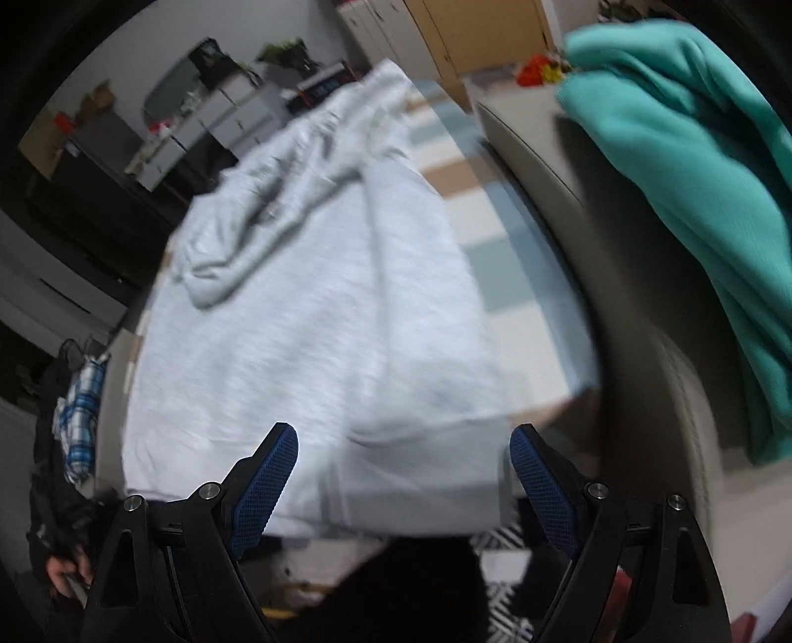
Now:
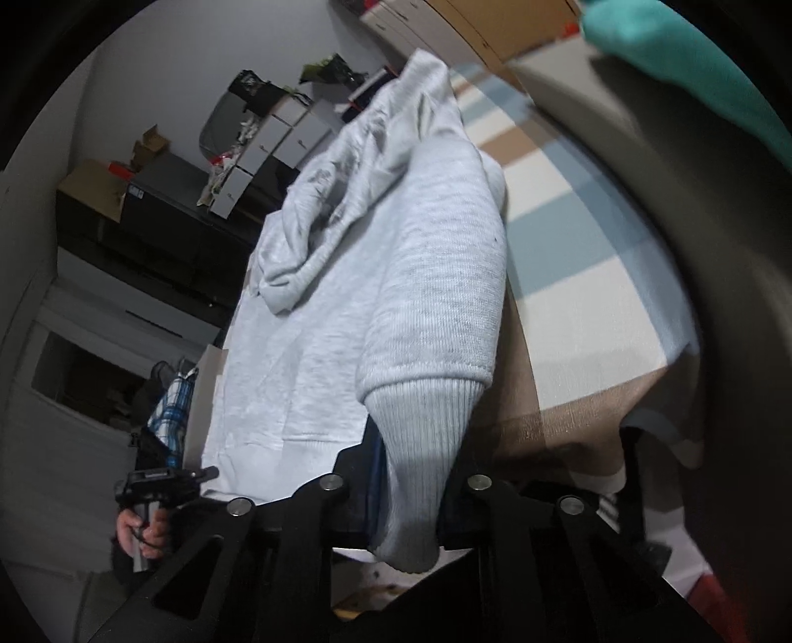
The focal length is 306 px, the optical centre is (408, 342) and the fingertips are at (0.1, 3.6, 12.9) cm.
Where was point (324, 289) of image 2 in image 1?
[254, 290]
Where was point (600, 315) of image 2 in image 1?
[515, 352]
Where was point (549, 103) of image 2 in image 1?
[503, 146]
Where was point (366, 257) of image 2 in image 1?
[299, 265]
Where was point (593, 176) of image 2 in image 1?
[527, 224]
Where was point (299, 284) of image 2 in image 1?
[226, 280]
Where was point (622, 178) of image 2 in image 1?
[554, 231]
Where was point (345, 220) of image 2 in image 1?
[281, 223]
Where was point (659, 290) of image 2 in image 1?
[569, 335]
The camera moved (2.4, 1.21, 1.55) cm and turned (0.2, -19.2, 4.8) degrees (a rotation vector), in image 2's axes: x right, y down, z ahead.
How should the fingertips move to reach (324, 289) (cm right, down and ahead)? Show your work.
Match in image 1: (254, 290)
Lens distortion: too large to triangulate
Estimated depth ≈ 31.2 cm
Right of the camera ≈ -8.8 cm
Down from the camera ≈ -5.7 cm
From the fingertips = (right, down, depth) − fingertips = (-8.8, -5.7, 31.2) − (0.1, 3.6, 12.9) = (-8.9, -9.3, 18.3) cm
Between the fingers? no
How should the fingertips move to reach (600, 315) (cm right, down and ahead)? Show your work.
Match in image 1: (515, 352)
Lens distortion: too large to triangulate
Estimated depth ≈ 13.1 cm
Right of the camera ≈ 9.7 cm
Down from the camera ≈ -1.4 cm
From the fingertips = (right, down, depth) − fingertips = (9.7, -1.4, 13.1) − (0.1, 3.6, 12.9) = (9.6, -5.0, 0.2) cm
Between the fingers? no
